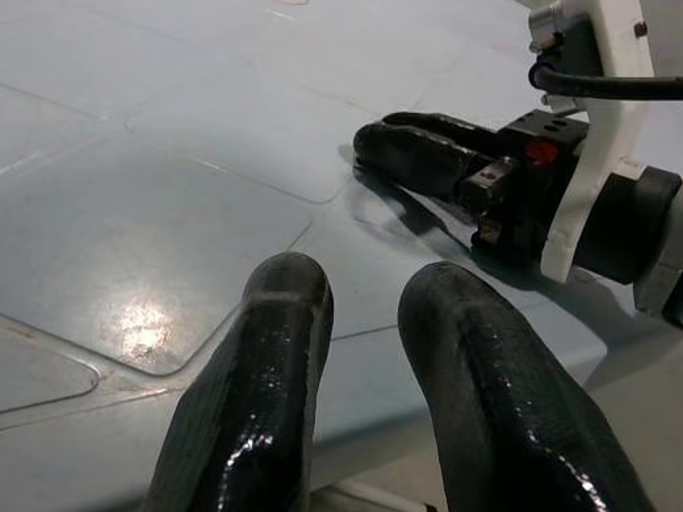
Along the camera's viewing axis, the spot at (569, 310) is 22.5 cm out.
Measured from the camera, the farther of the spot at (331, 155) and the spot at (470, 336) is the spot at (331, 155).
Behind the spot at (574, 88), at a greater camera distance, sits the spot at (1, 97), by 6.5 cm.
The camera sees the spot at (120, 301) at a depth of 16.7 cm.
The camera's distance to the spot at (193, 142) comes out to 24.4 cm.
